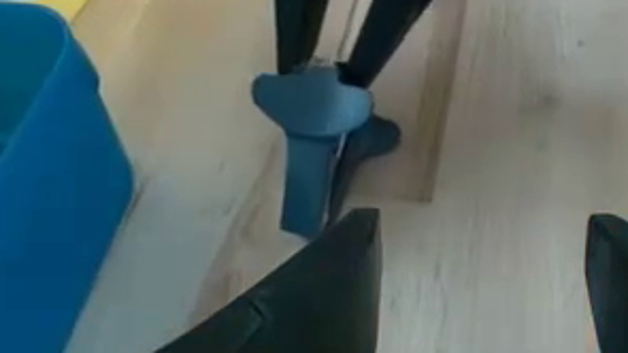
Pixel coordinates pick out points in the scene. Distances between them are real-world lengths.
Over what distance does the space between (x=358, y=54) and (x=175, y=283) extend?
3.62 inches

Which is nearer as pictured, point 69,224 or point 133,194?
point 69,224

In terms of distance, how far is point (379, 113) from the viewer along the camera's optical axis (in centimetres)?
24.5

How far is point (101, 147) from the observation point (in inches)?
8.70

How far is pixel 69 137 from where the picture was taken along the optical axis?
20.2 cm

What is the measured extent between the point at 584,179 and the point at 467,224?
4.2cm

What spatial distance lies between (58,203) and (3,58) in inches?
2.10

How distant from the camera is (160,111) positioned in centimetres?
26.3

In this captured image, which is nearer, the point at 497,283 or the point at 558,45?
the point at 497,283

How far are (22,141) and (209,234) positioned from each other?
7.0 cm

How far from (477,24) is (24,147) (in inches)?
6.33

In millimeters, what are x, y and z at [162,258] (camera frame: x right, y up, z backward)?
(-47, -26, -233)

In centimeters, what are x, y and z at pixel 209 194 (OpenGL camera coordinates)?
(-3.4, -0.6, -24.1)

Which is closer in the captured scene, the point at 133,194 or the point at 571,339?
the point at 571,339

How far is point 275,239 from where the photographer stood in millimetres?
228

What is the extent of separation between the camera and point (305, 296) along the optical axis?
78 millimetres

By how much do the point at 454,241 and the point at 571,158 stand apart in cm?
4.9

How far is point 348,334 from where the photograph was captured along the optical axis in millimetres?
85

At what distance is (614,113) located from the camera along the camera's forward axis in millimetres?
226

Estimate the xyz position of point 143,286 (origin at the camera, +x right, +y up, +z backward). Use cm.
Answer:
(-5.2, -3.4, -22.9)

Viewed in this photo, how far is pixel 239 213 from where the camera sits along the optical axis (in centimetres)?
23.6
